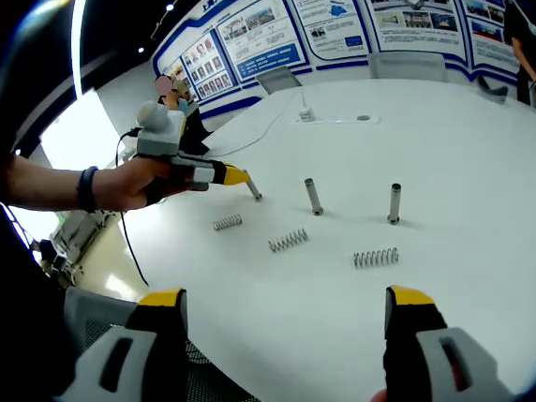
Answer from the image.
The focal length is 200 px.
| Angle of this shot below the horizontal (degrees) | 37 |
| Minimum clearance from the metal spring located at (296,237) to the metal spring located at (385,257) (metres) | 0.069 |
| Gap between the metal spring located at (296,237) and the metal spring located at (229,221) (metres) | 0.081 |
